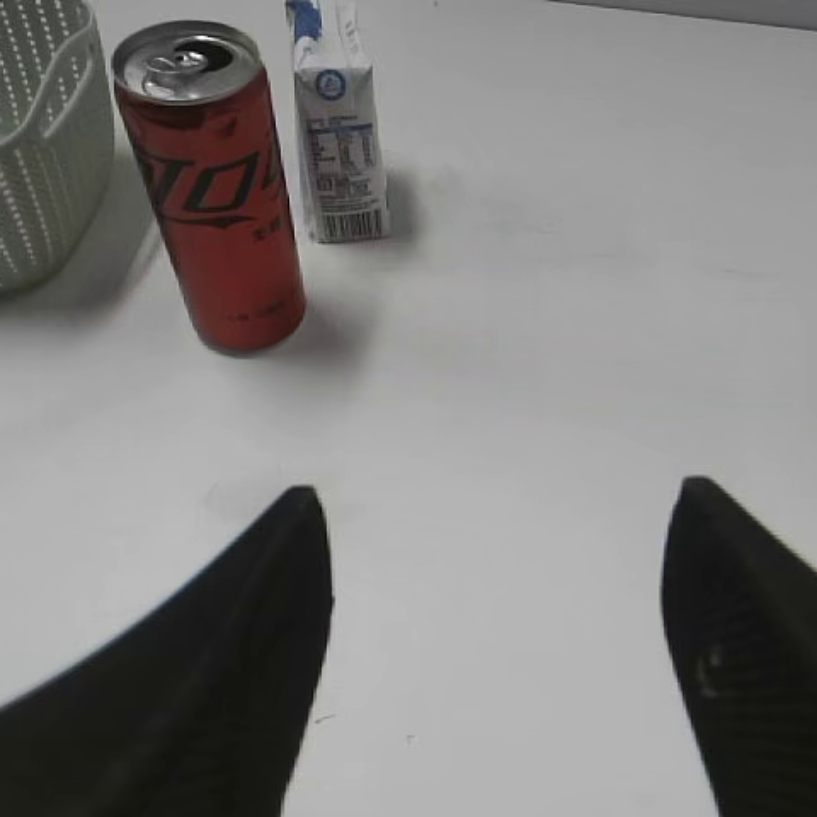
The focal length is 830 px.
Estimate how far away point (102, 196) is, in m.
0.448
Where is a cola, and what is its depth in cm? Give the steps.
Position in the image: (215, 186)
Edges: (153, 206), (281, 162)
Size in the image = √((281 - 153)² + (206 - 162)²) = 135 px
True size ≈ 5.3 cm
Distance = focal length · true size / size in the image = 830 · 5.3 / 135 = 32.6 cm
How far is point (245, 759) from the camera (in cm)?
8.5
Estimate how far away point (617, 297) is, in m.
0.435
